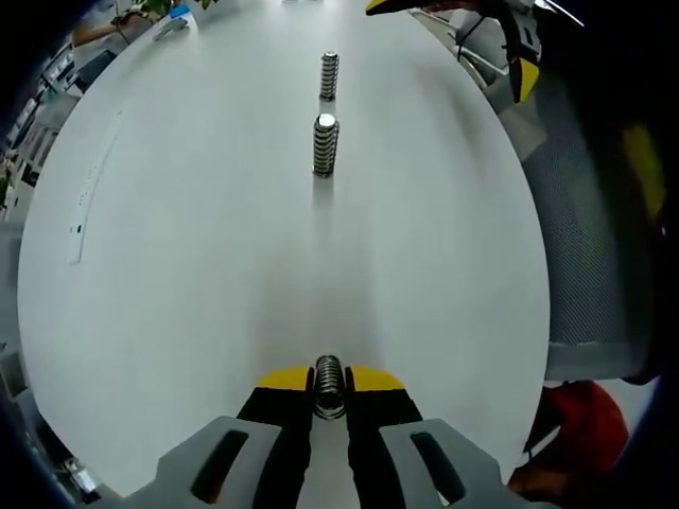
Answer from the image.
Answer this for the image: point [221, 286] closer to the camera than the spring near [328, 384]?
nope
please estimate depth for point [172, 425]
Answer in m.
0.125 meters
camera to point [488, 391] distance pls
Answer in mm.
148 millimeters
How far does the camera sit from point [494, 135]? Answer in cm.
19.8 centimeters
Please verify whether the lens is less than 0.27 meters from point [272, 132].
yep
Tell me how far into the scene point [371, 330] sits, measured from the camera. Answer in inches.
6.0 inches
